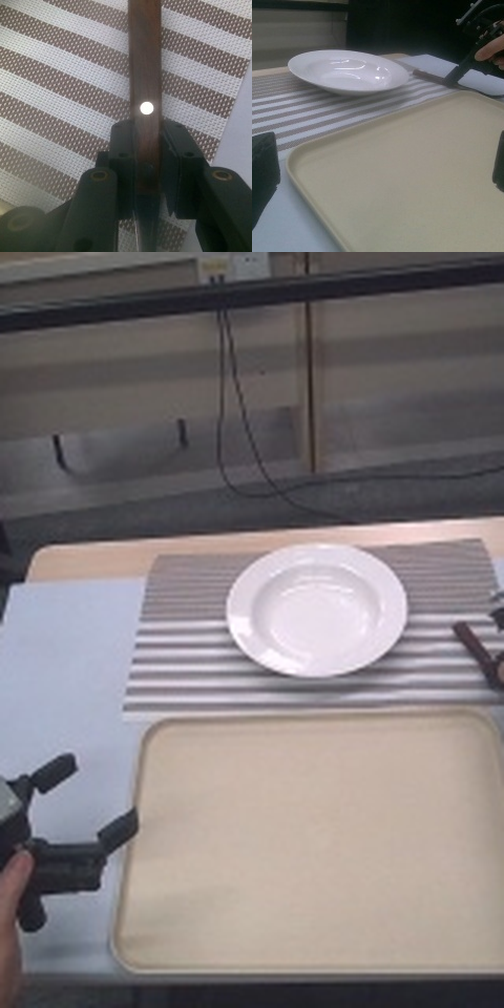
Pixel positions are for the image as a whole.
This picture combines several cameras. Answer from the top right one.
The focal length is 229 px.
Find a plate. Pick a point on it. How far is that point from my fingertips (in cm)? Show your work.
Where the fingertips would meet: at (381, 141), depth ≈ 11.4 cm
Plate: at (350, 71), depth ≈ 46.4 cm
Forward = object depth − fingertip depth = 46.4 − 11.4 = 35.0 cm
Right of the fingertips ≈ -3.5 cm
Down from the fingertips ≈ -11.8 cm
Distance = √(forward² + right² + down²) = √(35.0² + (-3.5)² + (-11.8)²) = 37.1 cm
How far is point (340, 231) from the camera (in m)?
0.171
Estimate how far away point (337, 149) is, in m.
0.255
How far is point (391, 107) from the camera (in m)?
0.368
